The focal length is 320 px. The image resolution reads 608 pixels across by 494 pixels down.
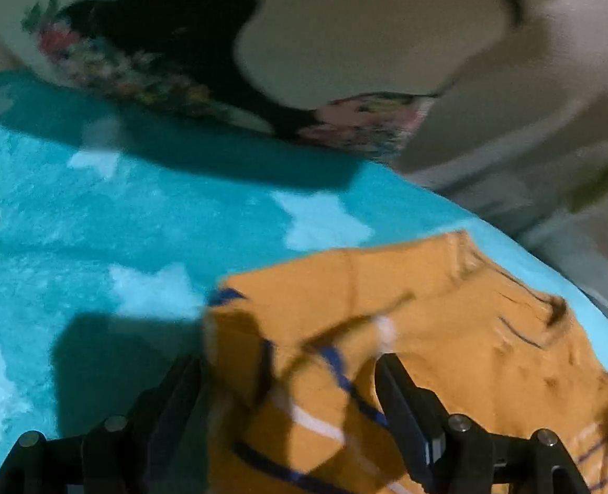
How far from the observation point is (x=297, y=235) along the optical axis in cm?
18.3

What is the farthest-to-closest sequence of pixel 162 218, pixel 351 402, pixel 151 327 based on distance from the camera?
1. pixel 162 218
2. pixel 151 327
3. pixel 351 402

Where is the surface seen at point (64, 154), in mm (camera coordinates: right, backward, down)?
(-148, -155, -62)

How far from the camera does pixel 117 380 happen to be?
0.392 feet

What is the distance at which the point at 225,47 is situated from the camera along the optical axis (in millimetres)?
114

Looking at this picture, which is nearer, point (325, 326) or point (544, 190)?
point (325, 326)

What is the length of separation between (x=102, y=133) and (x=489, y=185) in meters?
0.328

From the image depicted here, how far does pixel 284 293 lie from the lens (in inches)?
5.65

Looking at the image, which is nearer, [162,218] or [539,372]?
[162,218]

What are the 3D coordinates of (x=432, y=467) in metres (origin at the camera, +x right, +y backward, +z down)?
(0.032, -0.061, 0.053)

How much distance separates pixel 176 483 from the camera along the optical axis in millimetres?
106

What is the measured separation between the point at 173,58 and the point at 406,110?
0.134 metres

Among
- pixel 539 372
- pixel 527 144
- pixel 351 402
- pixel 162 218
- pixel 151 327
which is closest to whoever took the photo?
pixel 351 402

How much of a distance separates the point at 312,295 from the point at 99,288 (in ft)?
0.343

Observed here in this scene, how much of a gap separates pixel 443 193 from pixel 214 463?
0.301 metres

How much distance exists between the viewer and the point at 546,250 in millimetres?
268

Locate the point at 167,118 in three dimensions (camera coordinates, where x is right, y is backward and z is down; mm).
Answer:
(-86, -183, -84)

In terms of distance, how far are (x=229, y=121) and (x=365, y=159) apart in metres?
0.099

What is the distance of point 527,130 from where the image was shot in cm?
20.7

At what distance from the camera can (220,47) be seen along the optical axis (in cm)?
11.4

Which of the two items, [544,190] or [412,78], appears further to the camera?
[544,190]

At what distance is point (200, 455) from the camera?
4.56 inches

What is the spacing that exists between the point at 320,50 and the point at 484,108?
166 millimetres
